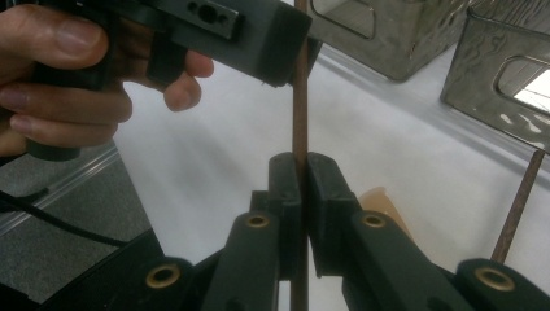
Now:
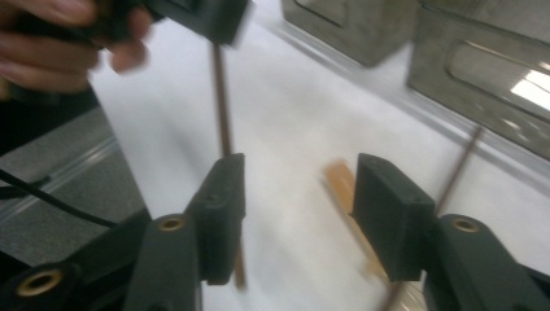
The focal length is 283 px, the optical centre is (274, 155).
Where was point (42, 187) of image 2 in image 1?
[39, 200]
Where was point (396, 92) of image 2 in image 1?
[430, 109]
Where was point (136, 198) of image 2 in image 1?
[137, 211]
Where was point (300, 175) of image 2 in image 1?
hidden
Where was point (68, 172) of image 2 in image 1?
[66, 185]
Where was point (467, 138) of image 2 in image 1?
[518, 161]
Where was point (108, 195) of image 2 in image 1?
[108, 207]
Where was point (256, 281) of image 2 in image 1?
out of view
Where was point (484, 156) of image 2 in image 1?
[542, 183]
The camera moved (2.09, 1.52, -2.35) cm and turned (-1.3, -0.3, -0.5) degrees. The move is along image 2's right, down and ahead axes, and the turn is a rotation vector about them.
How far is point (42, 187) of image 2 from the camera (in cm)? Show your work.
Match in image 1: (39, 200)
Lens distortion: small
With the camera's turn undone = (39, 200) rotated by (1.3, 0.3, 0.5) degrees = (42, 191)
Parallax in y = 191 - 187 = 4 px, too small to triangulate
Depth ~ 119.1 cm
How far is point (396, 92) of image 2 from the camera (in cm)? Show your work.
Match in image 1: (430, 109)
Lens distortion: small
With the camera's turn undone = (430, 109) rotated by (1.3, 0.3, 0.5) degrees = (433, 104)
Parallax in x = 433 - 396 = 37 px
Pixels from centre = 433 - 274 = 159 px
Depth = (focal length * move right - pixels from centre * move ahead) / parallax = (283 * 2.09 - 159 * (-2.35)) / 37 = (591.47 - (-373.65)) / 37 = 965.12 / 37 = 26.1 cm
